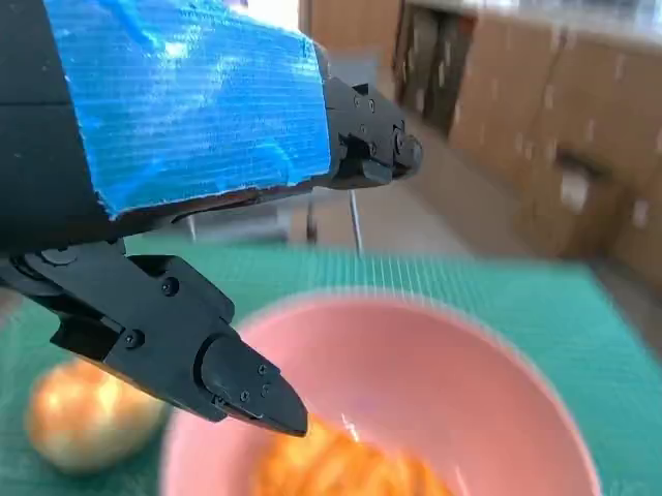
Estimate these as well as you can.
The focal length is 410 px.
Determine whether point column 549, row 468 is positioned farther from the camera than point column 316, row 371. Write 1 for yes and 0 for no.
0
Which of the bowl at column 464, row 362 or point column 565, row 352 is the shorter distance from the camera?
In the depth comparison of the bowl at column 464, row 362 and point column 565, row 352, the closer one is the bowl at column 464, row 362.
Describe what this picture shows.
A black gripper with blue tape on it is held open above a pink bowl with something orange inside, on a green surface with a blurry round yellowish object to the left and brown cabinets or boxes in the background.
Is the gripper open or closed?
The gripper is open.
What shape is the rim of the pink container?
Round
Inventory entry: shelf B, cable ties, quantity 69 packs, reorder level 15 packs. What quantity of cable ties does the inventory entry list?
The entry lists 69 packs of cable ties.
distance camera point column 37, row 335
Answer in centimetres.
Judging by eye, point column 37, row 335 is 35.9 cm from the camera.
